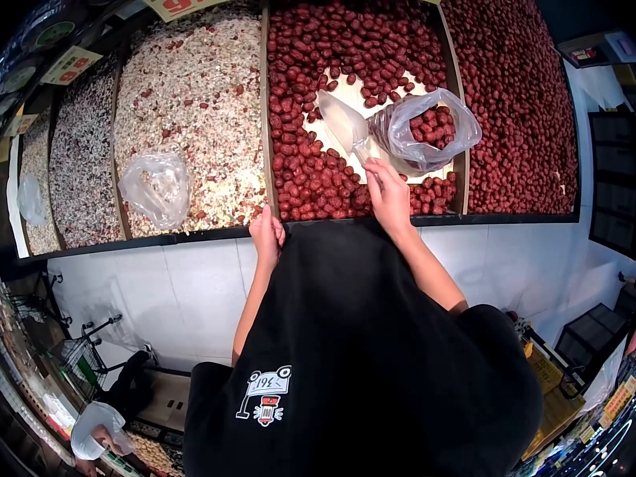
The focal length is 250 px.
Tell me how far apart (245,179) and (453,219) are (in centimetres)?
56.5

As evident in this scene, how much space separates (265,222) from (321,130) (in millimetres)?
274

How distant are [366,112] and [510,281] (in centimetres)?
192.2

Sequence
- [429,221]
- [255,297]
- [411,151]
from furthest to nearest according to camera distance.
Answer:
[429,221], [255,297], [411,151]

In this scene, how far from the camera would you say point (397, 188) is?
1.343 feet

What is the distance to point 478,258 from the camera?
1522 millimetres

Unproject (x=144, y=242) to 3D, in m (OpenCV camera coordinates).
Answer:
(-0.537, 0.005, 0.619)

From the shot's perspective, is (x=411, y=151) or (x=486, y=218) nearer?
(x=411, y=151)

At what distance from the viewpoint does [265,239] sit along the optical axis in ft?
1.703

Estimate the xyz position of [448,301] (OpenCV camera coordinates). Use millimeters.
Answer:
(252, 120, 412)

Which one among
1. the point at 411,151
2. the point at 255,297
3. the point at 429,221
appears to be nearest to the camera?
the point at 411,151

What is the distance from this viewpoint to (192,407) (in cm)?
24.4

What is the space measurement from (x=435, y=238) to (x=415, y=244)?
46.90 inches

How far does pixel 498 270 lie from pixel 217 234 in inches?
78.28

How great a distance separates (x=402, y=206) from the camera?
42.6cm

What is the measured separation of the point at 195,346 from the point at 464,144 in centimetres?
204.7

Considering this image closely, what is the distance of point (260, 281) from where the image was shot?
0.510m

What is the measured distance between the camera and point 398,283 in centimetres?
34.6

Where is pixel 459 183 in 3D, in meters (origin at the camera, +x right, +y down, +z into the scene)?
(0.384, -0.154, 0.574)

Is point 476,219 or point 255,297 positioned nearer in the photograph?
point 255,297

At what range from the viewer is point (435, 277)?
424mm

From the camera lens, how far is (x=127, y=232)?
1.889 ft

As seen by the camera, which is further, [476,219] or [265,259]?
[476,219]
